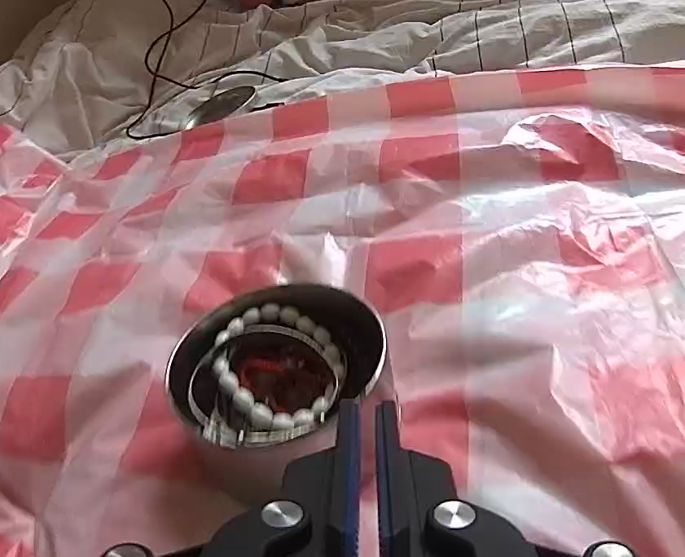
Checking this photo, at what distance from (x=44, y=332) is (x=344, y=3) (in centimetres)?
64.5

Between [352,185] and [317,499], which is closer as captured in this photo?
[317,499]

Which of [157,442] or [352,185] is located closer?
[157,442]

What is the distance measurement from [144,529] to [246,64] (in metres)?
0.59

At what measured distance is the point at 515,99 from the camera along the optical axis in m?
0.37

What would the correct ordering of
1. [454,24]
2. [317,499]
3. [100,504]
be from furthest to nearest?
1. [454,24]
2. [100,504]
3. [317,499]

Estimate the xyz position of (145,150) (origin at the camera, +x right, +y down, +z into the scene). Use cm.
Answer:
(-22.5, -14.6, 52.8)

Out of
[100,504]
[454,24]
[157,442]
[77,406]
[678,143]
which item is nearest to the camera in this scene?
[100,504]

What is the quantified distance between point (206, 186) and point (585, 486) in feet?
1.14

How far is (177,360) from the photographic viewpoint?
217mm

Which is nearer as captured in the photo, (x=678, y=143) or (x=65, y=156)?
(x=678, y=143)

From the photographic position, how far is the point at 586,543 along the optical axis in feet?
0.46

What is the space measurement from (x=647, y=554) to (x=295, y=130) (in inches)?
16.46

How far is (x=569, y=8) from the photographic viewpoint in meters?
0.49

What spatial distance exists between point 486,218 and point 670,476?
194 mm

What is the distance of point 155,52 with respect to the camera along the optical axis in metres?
0.69

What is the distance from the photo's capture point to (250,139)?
46.0 centimetres

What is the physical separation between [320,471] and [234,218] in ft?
0.94

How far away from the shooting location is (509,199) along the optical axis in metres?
0.31

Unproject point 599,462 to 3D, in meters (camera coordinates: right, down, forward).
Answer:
(0.092, 0.066, 0.155)

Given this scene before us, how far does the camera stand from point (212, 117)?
0.56 meters

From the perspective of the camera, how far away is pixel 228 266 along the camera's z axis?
1.045 ft

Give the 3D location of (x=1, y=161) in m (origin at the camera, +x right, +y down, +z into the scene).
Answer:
(-0.400, -0.139, 0.475)
